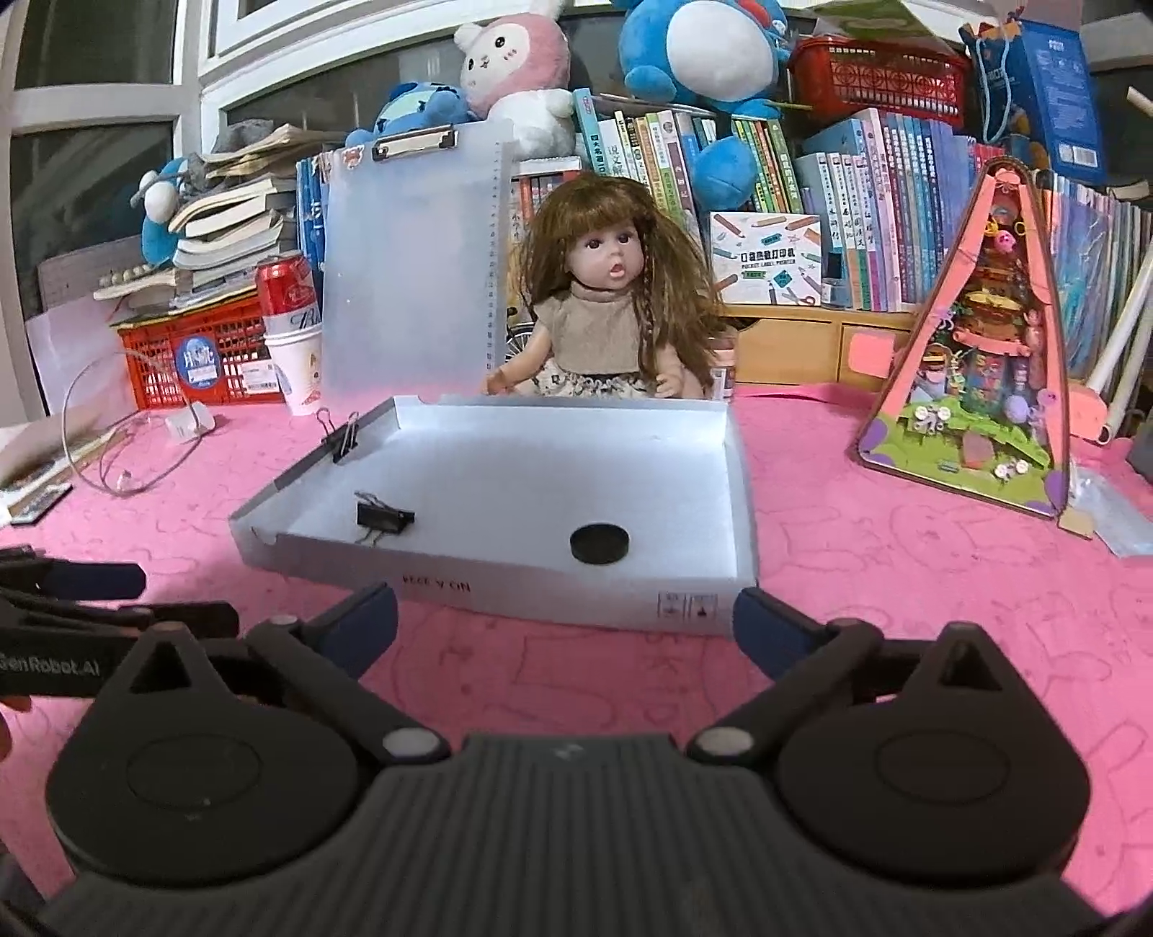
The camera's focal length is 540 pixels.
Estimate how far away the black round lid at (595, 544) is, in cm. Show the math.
True size ≈ 3.4 cm
Opposite edges: (570, 544), (629, 544)
Size in the image = 629 - 570 = 59 px
Distance from the camera = focal length * true size / size in the image = 540 * 3.4 / 59 = 31.1 cm
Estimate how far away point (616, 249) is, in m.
0.435
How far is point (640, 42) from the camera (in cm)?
46.2
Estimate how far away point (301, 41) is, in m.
0.613
